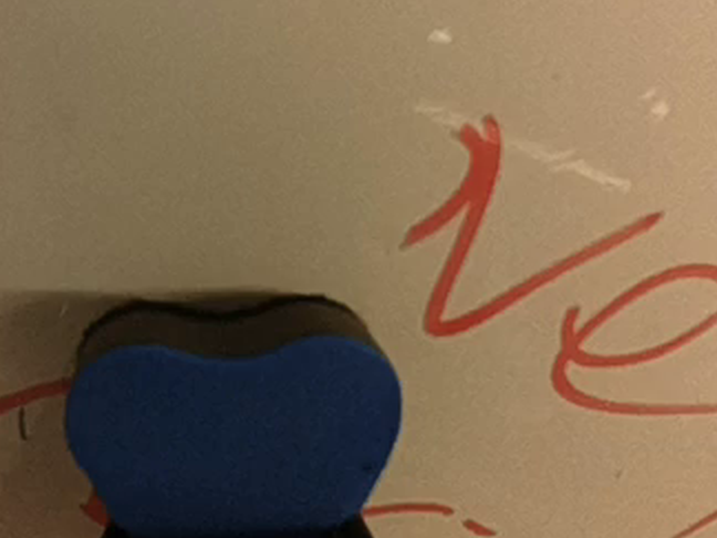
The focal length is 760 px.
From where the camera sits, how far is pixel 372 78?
0.087 metres

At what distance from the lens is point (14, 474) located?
0.376 ft

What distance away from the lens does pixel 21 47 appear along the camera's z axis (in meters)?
0.078

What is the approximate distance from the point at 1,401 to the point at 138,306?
0.031 metres

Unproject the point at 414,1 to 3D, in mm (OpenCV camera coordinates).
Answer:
(7, -31, 83)

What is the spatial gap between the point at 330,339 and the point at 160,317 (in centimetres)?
2.2

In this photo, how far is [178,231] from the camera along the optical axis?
9.4 cm

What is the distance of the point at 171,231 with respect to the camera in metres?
0.094

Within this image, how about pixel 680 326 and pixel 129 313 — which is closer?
pixel 129 313

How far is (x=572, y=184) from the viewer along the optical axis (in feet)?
0.327

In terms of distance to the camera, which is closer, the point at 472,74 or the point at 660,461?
the point at 472,74

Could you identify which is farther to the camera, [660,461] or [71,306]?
[660,461]

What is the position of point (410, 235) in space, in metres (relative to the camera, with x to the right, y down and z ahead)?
(0.007, -0.004, 0.100)

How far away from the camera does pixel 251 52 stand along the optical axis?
83mm

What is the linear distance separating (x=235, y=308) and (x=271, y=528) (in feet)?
0.098

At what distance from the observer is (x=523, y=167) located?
0.097m

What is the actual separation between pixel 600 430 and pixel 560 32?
0.072m

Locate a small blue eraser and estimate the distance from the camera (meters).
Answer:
(231, 430), 0.081 meters
